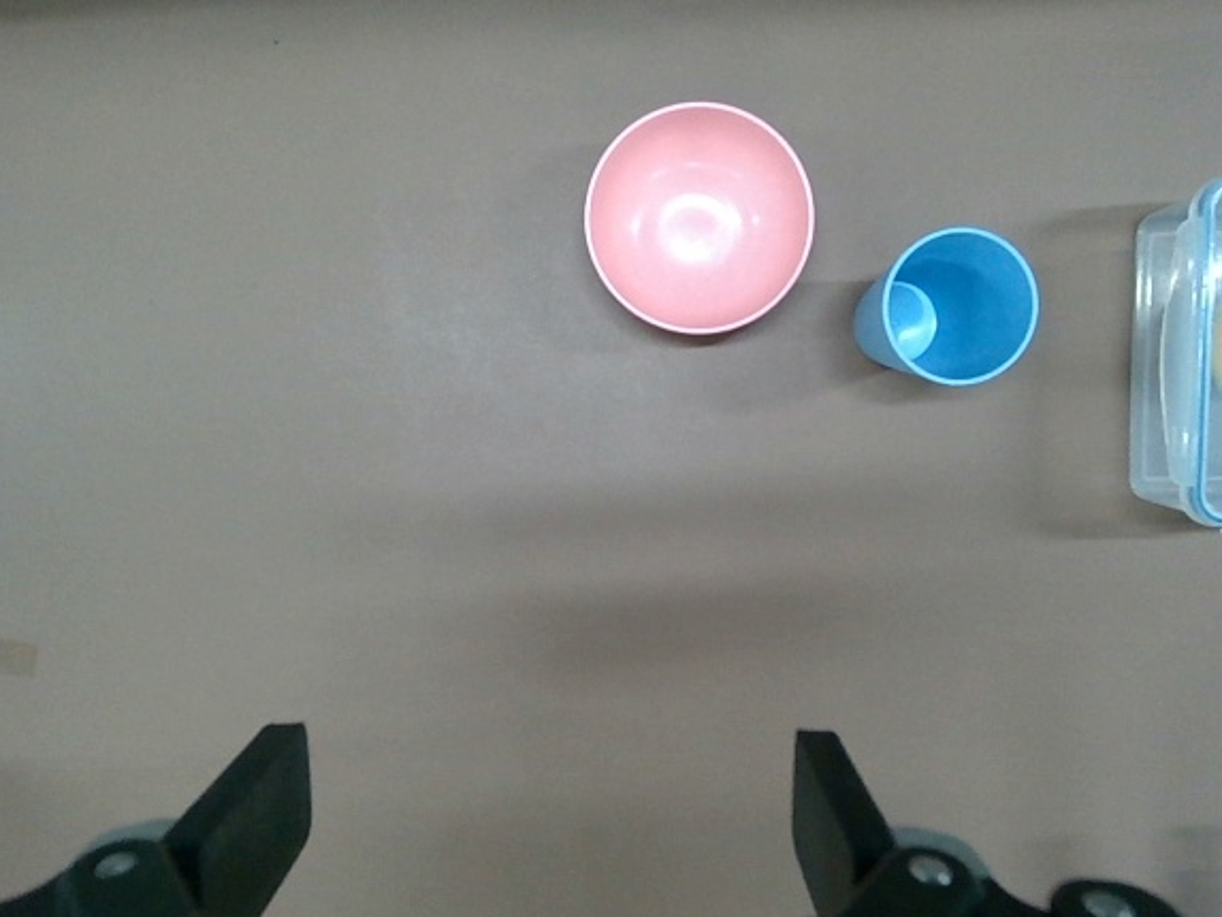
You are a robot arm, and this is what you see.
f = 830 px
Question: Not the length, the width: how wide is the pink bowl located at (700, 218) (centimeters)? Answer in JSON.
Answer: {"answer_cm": 13.3}

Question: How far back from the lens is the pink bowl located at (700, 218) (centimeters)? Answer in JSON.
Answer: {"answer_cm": 52.4}

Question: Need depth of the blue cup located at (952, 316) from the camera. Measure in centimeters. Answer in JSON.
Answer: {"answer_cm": 51.3}

